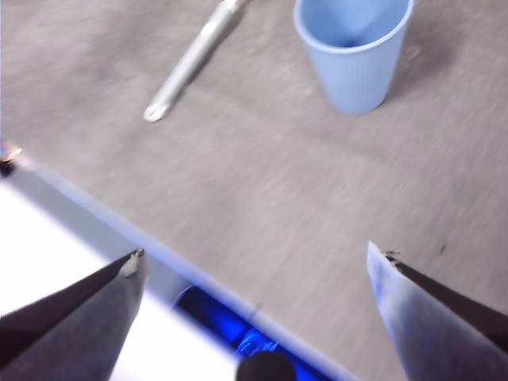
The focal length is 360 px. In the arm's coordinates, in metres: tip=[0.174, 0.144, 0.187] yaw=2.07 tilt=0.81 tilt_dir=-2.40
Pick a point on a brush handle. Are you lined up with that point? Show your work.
Brush handle: at (190, 61)
Spot straight below the gripper: (311, 306)
Error right in the picture ≈ -0.122 m
Error up in the picture ≈ 0.269 m
Picture right, in the arm's axes = (cos(yaw), sin(yaw)) = (cos(2.07), sin(2.07)) = (-0.479, 0.878)
Picture up, in the arm's axes = (-sin(yaw), cos(yaw)) = (-0.878, -0.479)
Move = error right * picture right + error up * picture up = -0.122 * (-0.479, 0.878) + 0.269 * (-0.878, -0.479) = (-0.178, -0.236) m
Target = tip + move = (0.174, 0.144) + (-0.178, -0.236) = (-0.004, -0.092) m
Distance to move = sqrt((-0.178)^2 + (-0.236)^2) = 0.296 m
Lined up (within 0.02 m)? 0.296 >= 0.02, so no
